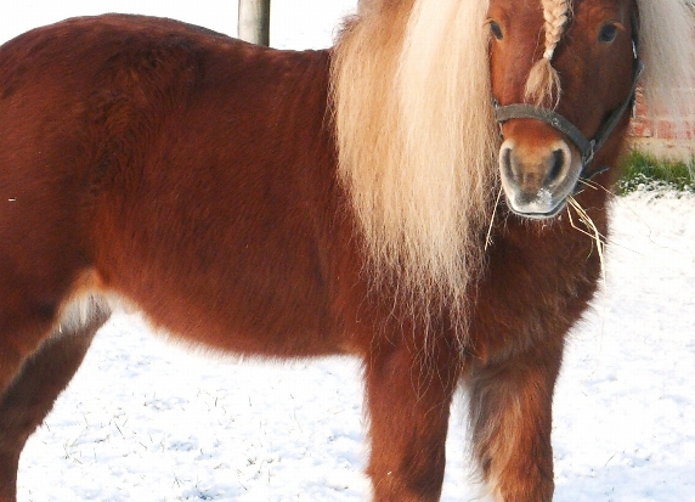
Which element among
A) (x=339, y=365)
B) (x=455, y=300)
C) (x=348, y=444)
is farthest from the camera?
(x=339, y=365)

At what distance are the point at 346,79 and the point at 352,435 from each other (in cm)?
196

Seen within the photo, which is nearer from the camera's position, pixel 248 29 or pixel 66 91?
pixel 66 91

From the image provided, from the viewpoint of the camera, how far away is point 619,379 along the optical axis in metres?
5.20

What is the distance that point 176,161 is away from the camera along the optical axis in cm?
319

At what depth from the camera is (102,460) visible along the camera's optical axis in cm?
440

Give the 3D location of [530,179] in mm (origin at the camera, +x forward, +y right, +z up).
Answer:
(2594, 388, 152)

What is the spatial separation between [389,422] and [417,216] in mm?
504

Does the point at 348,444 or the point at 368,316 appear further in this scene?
the point at 348,444

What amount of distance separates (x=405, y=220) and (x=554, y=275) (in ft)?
1.27

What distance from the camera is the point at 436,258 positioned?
284cm

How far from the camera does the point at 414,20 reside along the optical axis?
295 cm

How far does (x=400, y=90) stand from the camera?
9.67ft

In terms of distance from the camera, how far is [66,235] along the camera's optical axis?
10.5 ft

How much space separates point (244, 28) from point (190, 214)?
4.11 m

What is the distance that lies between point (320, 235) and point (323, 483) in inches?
58.3

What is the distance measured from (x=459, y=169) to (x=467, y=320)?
0.36m

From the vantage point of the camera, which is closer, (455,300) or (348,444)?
(455,300)

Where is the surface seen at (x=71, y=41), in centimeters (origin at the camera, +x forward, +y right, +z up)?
(335, -75, 57)

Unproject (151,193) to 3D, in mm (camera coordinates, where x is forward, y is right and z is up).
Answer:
(3183, -509, 148)

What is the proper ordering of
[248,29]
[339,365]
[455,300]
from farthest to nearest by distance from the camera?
[248,29]
[339,365]
[455,300]

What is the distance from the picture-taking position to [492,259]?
2.91 meters

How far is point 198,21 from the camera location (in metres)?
12.4
